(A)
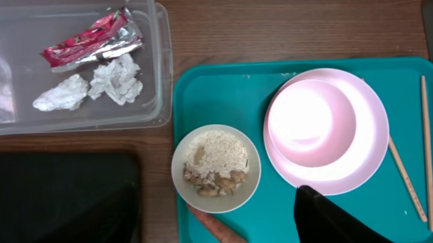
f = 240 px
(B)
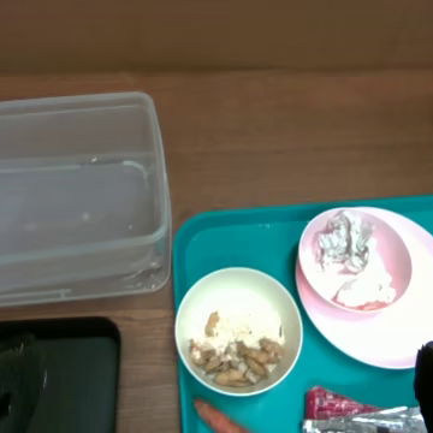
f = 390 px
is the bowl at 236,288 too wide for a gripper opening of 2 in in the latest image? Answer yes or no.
Yes.
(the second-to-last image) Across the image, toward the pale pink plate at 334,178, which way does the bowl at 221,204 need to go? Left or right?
Right.
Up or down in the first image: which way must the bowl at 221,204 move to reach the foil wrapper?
Up.
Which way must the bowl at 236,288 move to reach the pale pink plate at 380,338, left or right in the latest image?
Right.
